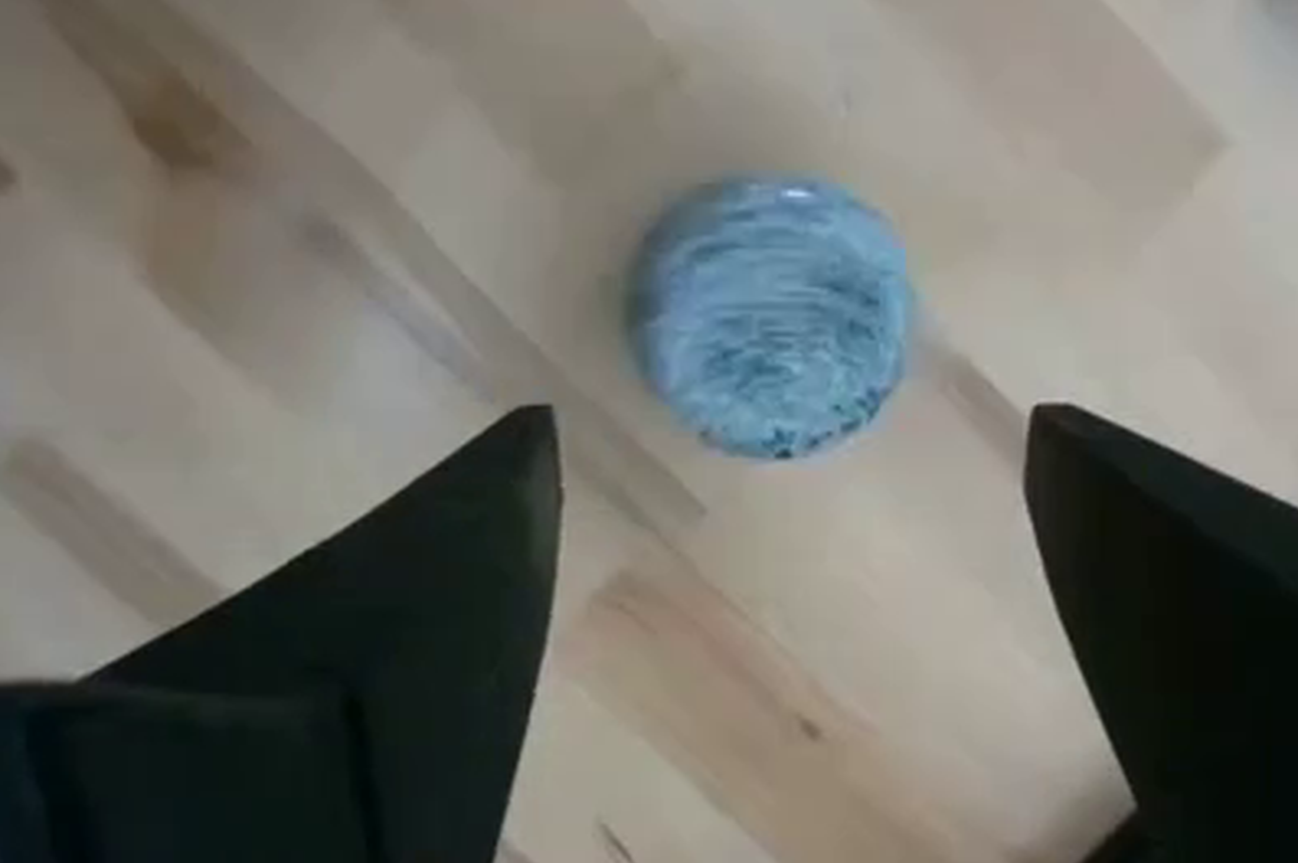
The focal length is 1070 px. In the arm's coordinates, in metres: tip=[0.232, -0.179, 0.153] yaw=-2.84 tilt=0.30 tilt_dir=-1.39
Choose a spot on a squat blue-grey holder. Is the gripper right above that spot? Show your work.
Squat blue-grey holder: pixel (773, 315)
Going straight down, the gripper lands at: (740, 328)
Offset right in the image ≈ 0.007 m
Offset up in the image ≈ 0.003 m
Image right, in the arm's axes = (cos(yaw), sin(yaw)) = (cos(-2.84), sin(-2.84)) = (-0.955, -0.297)
Image up, in the arm's axes = (-sin(yaw), cos(yaw)) = (0.297, -0.955)
Move = offset right × image right + offset up × image up = 0.007 × (-0.955, -0.297) + 0.003 × (0.297, -0.955) = (-0.006, -0.005) m
Goal = tip + move = (0.232, -0.179) + (-0.006, -0.005) = (0.226, -0.184) m
Length of the move = √((-0.006)² + (-0.005)²) = 0.008 m
Lined up (within 0.02 m)? 0.008 < 0.02, so yes
